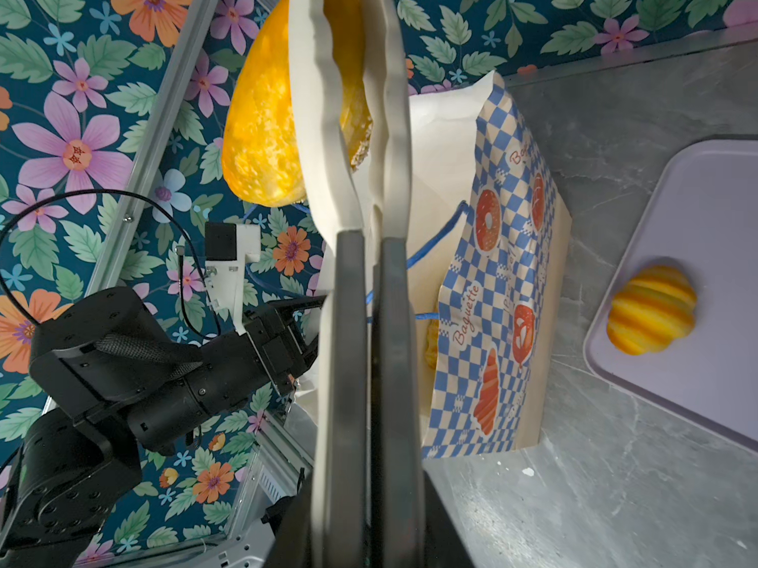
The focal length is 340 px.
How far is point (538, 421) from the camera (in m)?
0.413
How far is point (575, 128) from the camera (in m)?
0.485
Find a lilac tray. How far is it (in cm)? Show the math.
Position in the image: (735, 216)
Edge pixels: (706, 141), (706, 429)
Size in pixels = 429 − 141 = 288 px
Actual size ≈ 28.8 cm
Depth = focal length × actual size ÷ size in pixels = 340 × 28.8 ÷ 288 = 34.0 cm
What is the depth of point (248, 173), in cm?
15.6
